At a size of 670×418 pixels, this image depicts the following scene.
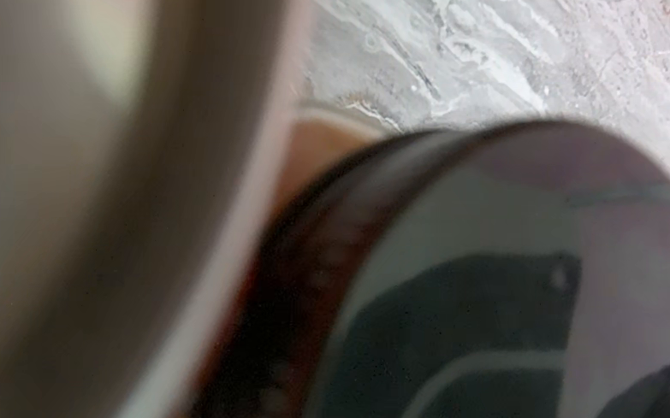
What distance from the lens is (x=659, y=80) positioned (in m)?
0.207

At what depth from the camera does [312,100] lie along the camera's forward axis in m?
0.145

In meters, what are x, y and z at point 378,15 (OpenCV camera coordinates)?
(0.013, -0.049, 0.154)

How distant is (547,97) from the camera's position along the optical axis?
7.10 inches

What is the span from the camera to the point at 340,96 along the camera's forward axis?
0.149m

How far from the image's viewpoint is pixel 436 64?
162 millimetres

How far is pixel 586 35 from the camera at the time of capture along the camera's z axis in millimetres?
190

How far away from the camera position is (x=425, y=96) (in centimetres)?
15.9

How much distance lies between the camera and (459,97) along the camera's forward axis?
0.165 m

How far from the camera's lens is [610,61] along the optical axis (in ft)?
0.639
